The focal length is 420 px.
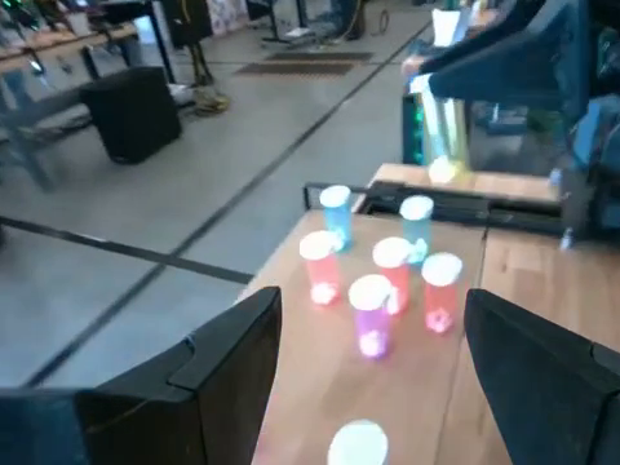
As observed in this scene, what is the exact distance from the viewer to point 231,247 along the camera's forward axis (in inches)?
86.53

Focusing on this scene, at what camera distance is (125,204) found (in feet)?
8.976

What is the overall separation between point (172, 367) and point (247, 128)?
369.4 cm

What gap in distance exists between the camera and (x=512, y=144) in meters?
2.478

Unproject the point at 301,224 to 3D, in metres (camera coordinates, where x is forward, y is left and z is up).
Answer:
(0.468, 0.009, 0.009)

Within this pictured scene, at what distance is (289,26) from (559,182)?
5.999 metres

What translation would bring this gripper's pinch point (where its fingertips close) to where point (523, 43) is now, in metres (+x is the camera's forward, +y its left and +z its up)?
(0.090, -0.087, 0.114)

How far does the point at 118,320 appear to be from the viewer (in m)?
1.848

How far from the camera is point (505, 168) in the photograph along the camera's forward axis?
7.357 ft

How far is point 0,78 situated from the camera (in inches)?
115.22

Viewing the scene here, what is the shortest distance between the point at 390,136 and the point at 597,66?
3.017 m

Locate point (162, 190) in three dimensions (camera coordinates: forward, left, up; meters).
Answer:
(2.850, 0.972, 0.277)

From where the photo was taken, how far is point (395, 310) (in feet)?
1.110

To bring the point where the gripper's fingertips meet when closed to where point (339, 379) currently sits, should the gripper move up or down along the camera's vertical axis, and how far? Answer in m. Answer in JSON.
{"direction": "down", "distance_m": 0.085}

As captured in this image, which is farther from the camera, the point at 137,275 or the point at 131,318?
the point at 137,275

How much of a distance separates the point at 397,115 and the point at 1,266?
288.3 centimetres

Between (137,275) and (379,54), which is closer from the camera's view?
(137,275)

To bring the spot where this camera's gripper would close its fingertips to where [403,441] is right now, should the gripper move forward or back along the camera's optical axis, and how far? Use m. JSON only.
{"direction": "forward", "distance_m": 0.145}

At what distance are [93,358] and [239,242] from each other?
841 mm

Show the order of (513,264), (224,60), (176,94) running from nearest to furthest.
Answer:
1. (513,264)
2. (176,94)
3. (224,60)

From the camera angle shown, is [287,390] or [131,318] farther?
[131,318]

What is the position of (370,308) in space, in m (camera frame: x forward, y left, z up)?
(0.279, -0.041, -0.051)

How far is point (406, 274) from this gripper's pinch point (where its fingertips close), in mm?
222

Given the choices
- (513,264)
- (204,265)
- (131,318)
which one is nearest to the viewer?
(513,264)

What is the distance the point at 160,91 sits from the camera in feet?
10.911

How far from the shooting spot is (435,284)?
0.288 m

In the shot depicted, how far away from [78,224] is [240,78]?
286.6cm
